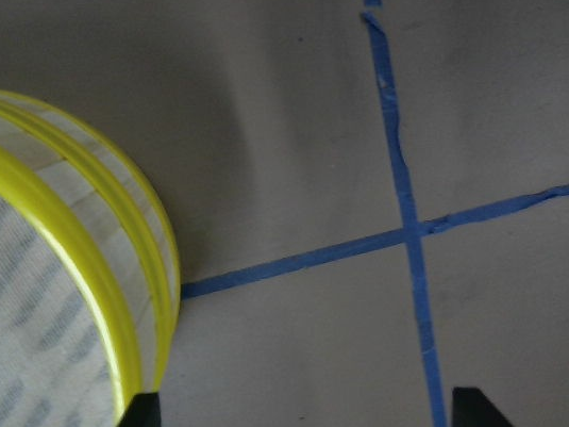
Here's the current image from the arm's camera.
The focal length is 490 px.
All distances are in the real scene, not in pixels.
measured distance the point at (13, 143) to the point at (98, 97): 10.9 cm
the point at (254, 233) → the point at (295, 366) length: 9.5 cm
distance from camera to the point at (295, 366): 32.3 cm
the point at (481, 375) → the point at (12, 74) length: 34.7 cm
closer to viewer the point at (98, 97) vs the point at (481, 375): the point at (98, 97)
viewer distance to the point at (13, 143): 17.0 cm
